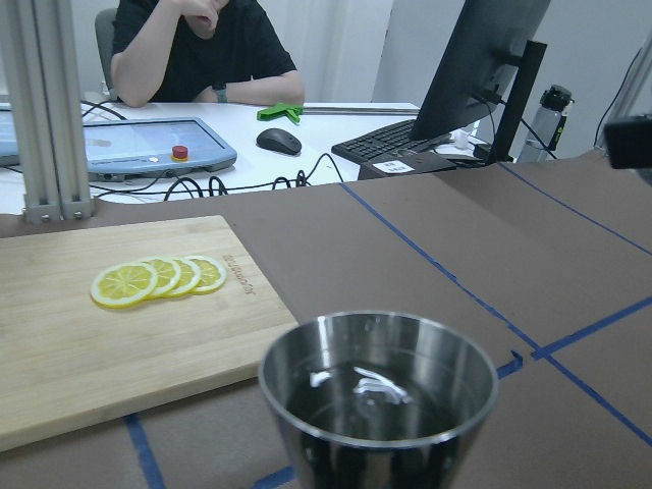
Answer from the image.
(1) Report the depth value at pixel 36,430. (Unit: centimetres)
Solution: approx. 31.7 centimetres
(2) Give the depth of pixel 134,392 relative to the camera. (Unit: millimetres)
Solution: approx. 350 millimetres
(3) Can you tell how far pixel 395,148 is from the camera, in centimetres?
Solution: approx. 121.0 centimetres
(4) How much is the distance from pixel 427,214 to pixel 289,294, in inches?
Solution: approx. 12.5 inches
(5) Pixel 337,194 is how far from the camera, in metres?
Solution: approx. 0.734 metres
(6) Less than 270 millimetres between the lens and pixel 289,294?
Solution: no
